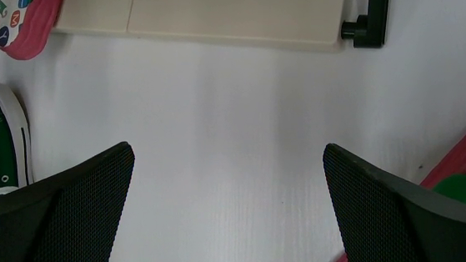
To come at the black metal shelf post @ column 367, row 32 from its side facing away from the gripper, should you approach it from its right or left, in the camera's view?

right

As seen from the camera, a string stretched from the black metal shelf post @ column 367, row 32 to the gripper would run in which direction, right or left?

left

